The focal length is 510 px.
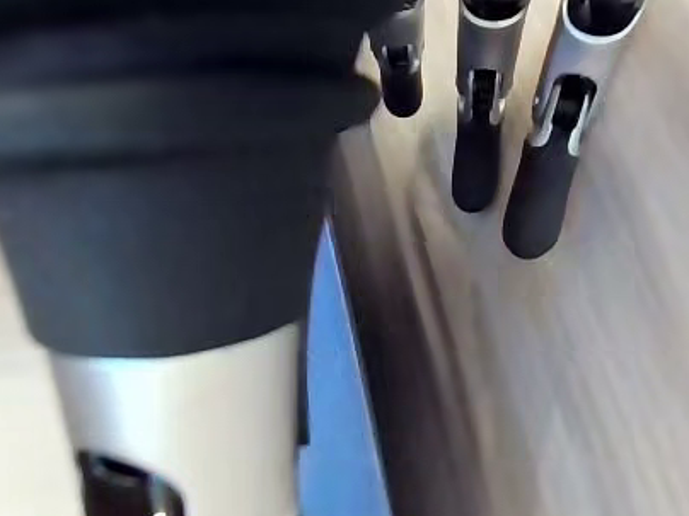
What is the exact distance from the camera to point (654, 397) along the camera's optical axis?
0.389ft

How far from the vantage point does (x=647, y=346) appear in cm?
12.0

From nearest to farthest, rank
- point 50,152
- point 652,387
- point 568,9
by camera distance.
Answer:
1. point 50,152
2. point 568,9
3. point 652,387

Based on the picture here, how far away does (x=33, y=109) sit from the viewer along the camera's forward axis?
0.05m

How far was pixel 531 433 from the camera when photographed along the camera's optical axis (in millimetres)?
146

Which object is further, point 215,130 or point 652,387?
point 652,387

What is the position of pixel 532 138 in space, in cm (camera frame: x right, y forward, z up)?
(4.9, 12.6, 3.1)

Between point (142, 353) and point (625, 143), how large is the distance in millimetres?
124

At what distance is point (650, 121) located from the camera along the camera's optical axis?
121 mm

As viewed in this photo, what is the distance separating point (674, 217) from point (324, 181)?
0.10m

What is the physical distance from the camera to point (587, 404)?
0.13m

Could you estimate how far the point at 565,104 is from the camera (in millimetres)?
117

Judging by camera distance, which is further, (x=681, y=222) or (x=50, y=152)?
(x=681, y=222)

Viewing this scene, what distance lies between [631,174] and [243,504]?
11.7cm

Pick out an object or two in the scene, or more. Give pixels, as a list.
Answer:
- narrow blue strip [345,470]

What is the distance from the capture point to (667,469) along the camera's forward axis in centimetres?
11.6

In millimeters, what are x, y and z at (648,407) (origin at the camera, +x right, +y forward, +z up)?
(75, 120, -37)
